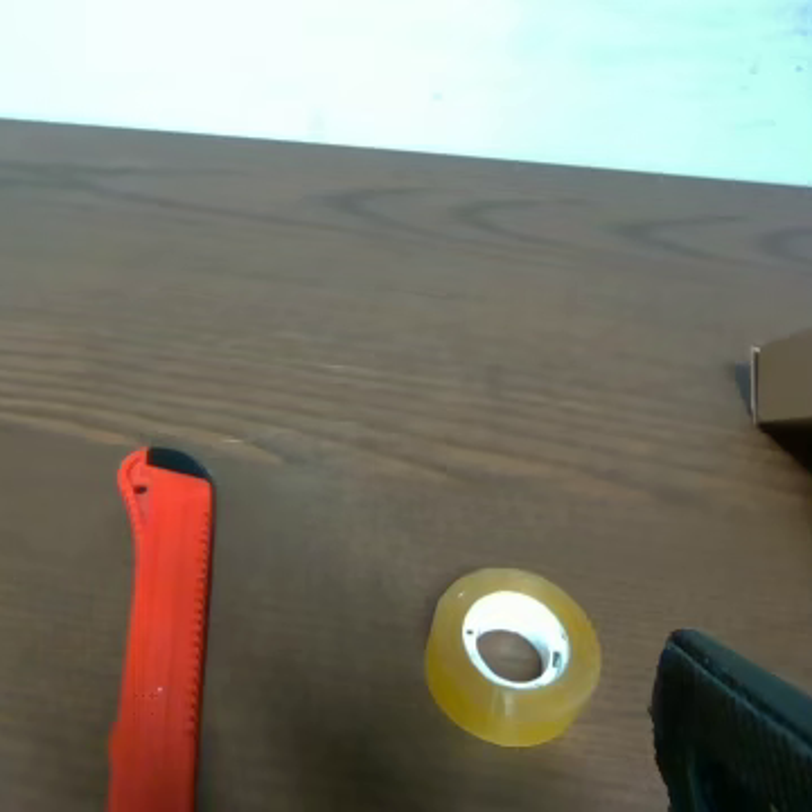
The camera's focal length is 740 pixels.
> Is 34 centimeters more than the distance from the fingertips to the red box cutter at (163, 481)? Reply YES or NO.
YES
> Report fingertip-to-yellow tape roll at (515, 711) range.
Approx. 15.5 centimeters
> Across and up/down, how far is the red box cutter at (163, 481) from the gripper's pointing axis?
Left: 5.5 centimeters, down: 7.9 centimeters
